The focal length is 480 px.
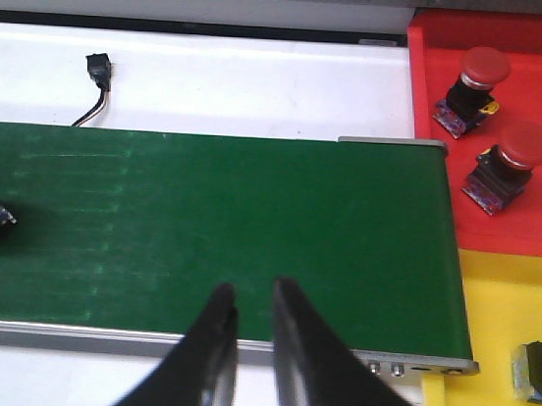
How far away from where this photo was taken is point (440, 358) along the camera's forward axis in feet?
0.933

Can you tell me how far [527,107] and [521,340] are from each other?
8.62 inches

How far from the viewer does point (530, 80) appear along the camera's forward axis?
0.470 metres

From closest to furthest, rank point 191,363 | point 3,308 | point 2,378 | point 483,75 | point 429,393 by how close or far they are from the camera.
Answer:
1. point 191,363
2. point 3,308
3. point 429,393
4. point 2,378
5. point 483,75

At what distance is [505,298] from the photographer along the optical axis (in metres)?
0.368

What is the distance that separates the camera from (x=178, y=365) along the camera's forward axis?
0.254 feet

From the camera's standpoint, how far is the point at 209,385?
0.077 m

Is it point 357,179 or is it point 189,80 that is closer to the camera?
point 357,179

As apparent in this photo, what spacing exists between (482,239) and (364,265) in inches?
4.16

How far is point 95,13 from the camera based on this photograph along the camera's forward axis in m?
0.497

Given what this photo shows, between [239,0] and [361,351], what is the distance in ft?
1.128

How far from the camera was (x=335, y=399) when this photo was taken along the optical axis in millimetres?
68

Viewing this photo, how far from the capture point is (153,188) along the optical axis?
0.332 m

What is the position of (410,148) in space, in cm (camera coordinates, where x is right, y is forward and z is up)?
(10.0, 35.0, 3.9)

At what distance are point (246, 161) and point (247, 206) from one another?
1.42 inches

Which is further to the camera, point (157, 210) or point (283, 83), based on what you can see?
point (283, 83)

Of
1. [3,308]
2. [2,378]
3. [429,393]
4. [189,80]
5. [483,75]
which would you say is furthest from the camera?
[189,80]

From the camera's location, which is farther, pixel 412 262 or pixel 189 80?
pixel 189 80

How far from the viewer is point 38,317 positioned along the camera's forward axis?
29.0cm

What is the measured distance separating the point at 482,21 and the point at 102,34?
0.374 m

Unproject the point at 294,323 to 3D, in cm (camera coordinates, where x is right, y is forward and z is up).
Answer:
(0.4, 9.2, -2.3)

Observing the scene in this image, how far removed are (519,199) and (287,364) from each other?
0.367 m

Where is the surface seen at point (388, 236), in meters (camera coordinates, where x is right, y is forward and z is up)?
(0.076, 0.319, -0.022)
